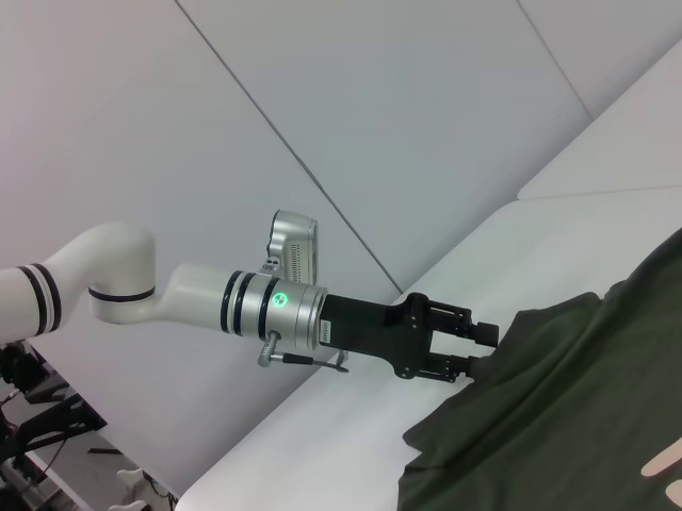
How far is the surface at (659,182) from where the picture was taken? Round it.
~66cm.

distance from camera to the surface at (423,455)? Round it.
~51cm.

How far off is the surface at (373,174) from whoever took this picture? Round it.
~90cm.

